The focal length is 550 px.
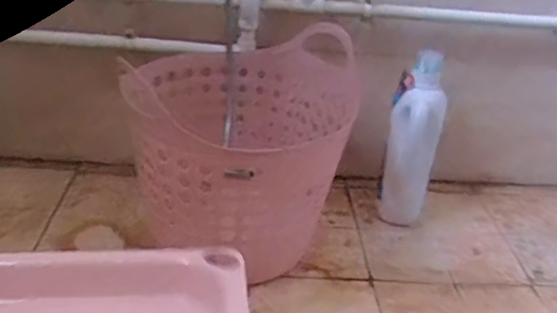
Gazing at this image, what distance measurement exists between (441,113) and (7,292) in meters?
0.825

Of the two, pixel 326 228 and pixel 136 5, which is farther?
pixel 326 228

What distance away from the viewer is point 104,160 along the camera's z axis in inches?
49.92

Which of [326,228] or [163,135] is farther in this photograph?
[326,228]

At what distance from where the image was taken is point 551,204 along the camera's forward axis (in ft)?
3.938

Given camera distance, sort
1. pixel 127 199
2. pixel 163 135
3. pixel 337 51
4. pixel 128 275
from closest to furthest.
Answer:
pixel 128 275, pixel 163 135, pixel 337 51, pixel 127 199

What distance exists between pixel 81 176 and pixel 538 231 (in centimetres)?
95.1

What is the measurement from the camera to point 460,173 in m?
1.275

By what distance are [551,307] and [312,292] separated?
0.414 m

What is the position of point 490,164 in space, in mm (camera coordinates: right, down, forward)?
(480, 19, 1248)

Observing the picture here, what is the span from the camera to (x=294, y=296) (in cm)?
92.3

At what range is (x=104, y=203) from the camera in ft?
3.516

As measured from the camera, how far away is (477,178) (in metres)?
1.253

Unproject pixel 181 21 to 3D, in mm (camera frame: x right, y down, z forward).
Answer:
(-177, -245, 1004)

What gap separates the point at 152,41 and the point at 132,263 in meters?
0.696

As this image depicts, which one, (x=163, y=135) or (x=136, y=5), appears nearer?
(x=163, y=135)

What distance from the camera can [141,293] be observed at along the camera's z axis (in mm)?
420

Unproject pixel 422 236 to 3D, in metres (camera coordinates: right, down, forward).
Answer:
(0.282, 0.157, 1.079)

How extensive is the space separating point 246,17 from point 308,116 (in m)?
0.220

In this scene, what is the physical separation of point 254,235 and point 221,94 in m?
0.317

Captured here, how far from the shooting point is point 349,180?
4.057 ft

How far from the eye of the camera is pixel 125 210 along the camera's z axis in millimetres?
1059

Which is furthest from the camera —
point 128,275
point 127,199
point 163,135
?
point 127,199
